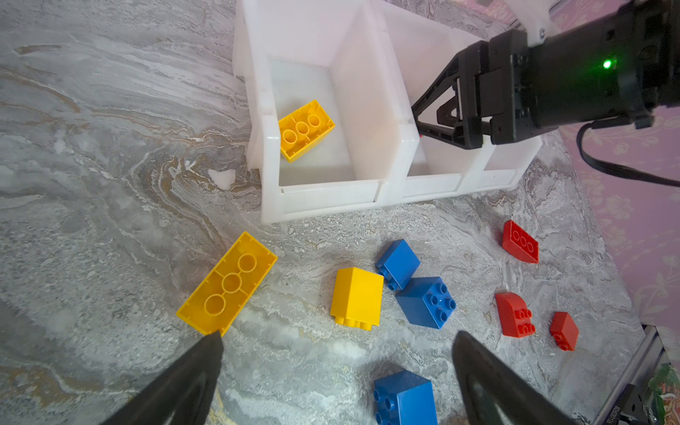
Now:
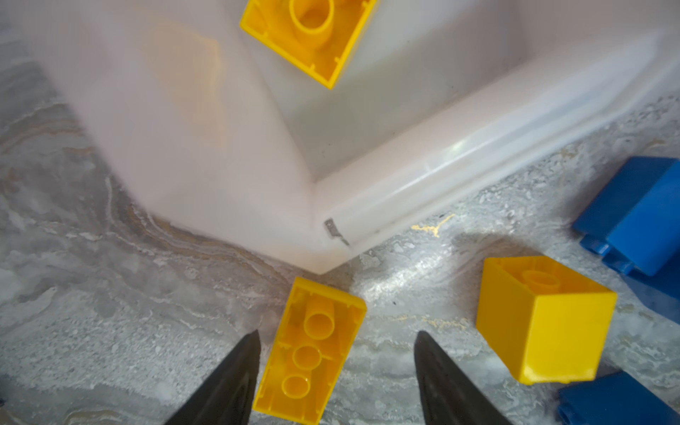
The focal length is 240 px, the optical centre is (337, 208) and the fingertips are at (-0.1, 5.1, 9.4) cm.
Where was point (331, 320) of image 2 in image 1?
[255, 261]
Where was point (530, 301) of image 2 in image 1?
[351, 270]
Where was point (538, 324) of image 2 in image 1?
[354, 283]
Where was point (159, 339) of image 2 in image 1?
[100, 264]
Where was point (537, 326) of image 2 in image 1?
[353, 283]
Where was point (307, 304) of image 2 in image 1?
[245, 248]
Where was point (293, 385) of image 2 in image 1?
[212, 304]
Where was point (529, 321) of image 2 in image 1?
[351, 280]
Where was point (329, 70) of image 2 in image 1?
[291, 154]
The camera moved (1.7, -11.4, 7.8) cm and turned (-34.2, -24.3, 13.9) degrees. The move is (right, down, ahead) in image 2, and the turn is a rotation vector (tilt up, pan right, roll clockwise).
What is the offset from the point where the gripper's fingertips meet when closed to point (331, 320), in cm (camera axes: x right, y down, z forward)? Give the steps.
In image 1: (255, 261)
Lens distortion: small
With the camera's turn undone = (255, 261) rotated by (34.2, 24.3, -13.9) degrees = (358, 118)
Disparity in y = 118 - 320 = -202 px
Pixels from centre = 118 - 208 = -90 px
Depth = (focal length * move down - pixels from centre * move ahead) / disparity = (240 * (-11.4) - (-90) * 7.8) / (-202) = (-2736 - (-702)) / (-202) = -2034 / (-202) = 10.1 cm
Right of the camera ≈ -0.3 cm
Down from the camera ≈ 4.4 cm
From the fingertips = (right, down, depth) - fingertips = (-0.3, 4.4, 10.1) - (-0.1, 5.1, 9.4) = (-0.2, -0.7, 0.7) cm
Between the fingers? maybe
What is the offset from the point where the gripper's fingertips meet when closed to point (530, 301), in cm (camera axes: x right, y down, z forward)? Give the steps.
In image 1: (351, 270)
Lens distortion: small
With the camera's turn undone = (351, 270) rotated by (34.2, 24.3, -13.9) degrees = (466, 98)
Disparity in y = 98 - 301 = -203 px
Pixels from centre = 98 - 208 = -110 px
Depth = (focal length * move down - pixels from centre * move ahead) / disparity = (240 * (-11.4) - (-110) * 7.8) / (-203) = (-2736 - (-858)) / (-203) = -1878 / (-203) = 9.3 cm
Right of the camera ≈ 7.5 cm
Down from the camera ≈ 3.4 cm
From the fingertips = (right, down, depth) - fingertips = (7.5, 3.4, 9.3) - (-0.1, 5.1, 9.4) = (7.6, -1.7, -0.1) cm
Between the fingers? no
